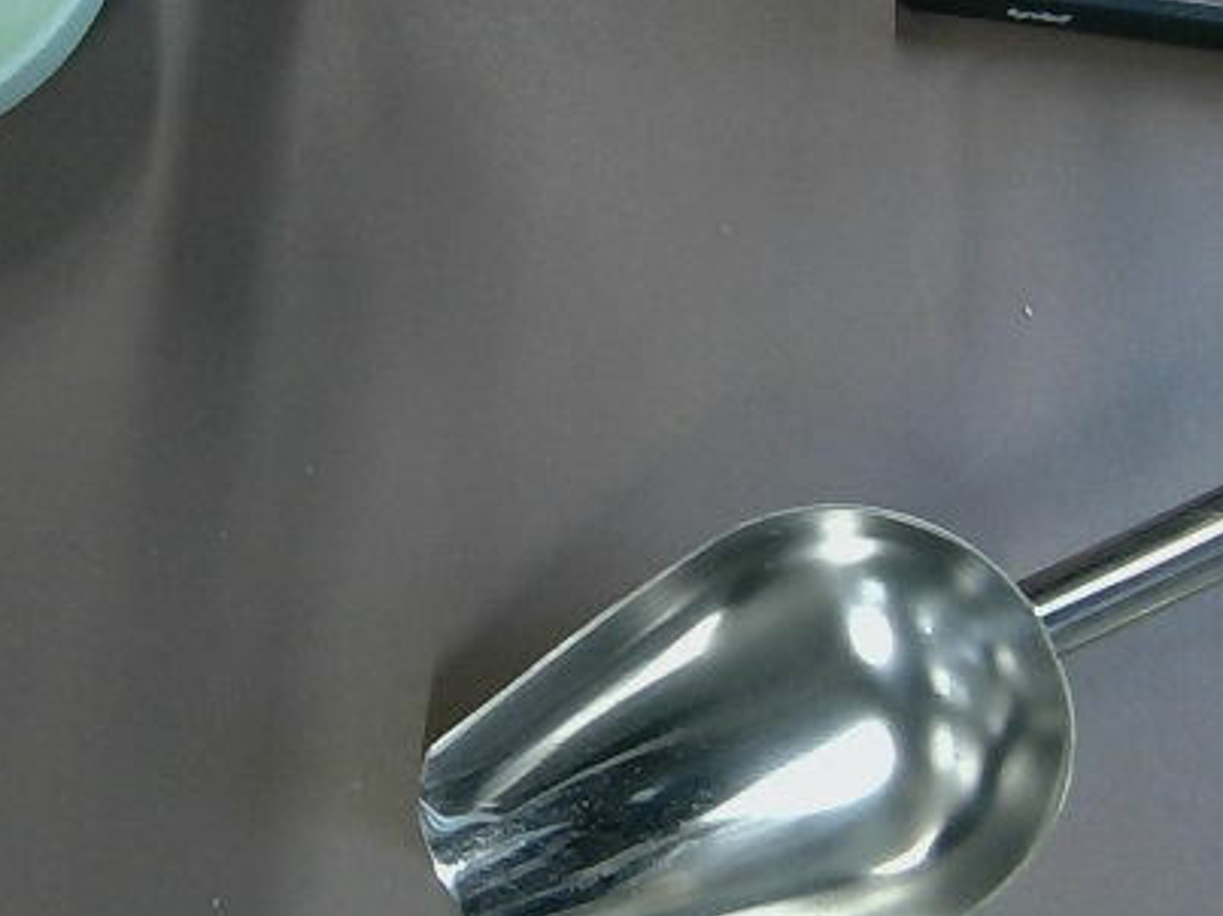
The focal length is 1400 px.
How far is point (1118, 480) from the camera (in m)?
0.347
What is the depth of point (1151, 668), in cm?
34.4
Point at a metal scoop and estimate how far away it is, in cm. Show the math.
Position in the image: (763, 765)
Opposite edges: (901, 514), (1000, 883)
Size in the image = sqrt((1000 - 901)**2 + (883 - 514)**2) = 382 px
Actual size ~ 8.2 cm
Distance = focal length * actual size / size in the image = 1400 * 8.2 / 382 = 30.1 cm
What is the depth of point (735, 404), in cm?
34.7
